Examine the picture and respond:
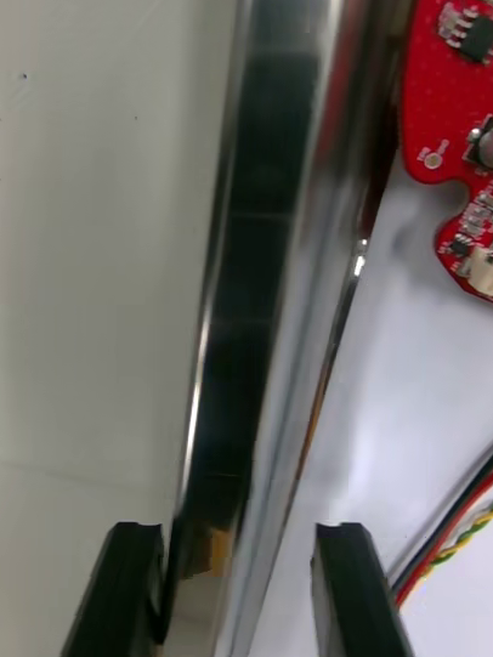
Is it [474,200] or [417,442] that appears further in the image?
[417,442]

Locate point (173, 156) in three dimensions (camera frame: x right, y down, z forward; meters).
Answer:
(-0.014, -0.032, 0.088)

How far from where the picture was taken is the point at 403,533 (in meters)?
0.119

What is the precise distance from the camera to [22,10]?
7.9 cm

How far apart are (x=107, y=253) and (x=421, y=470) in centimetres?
8.4

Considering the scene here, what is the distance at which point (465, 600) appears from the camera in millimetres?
127

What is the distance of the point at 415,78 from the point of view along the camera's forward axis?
6.5 cm

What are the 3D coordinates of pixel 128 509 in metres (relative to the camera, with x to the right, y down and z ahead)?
(-0.031, 0.048, 0.128)

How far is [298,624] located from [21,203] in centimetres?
12.9

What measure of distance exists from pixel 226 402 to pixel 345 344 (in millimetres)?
37

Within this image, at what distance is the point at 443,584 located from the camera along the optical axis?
0.125 metres

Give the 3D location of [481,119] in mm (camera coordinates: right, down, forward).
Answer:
(34, -30, 68)

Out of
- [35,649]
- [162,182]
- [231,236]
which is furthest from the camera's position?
[35,649]

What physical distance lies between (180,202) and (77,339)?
4.0 cm

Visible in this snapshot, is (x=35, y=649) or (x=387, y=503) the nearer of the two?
(x=387, y=503)

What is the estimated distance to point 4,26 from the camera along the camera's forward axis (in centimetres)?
8.0

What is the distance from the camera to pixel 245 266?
2.45 inches

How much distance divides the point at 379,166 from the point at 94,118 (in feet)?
0.173

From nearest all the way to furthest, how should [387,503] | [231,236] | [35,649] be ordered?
[231,236] → [387,503] → [35,649]

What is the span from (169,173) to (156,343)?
0.121ft

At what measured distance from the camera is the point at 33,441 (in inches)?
4.75

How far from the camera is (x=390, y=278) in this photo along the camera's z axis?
0.300 feet

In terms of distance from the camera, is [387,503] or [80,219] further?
[387,503]
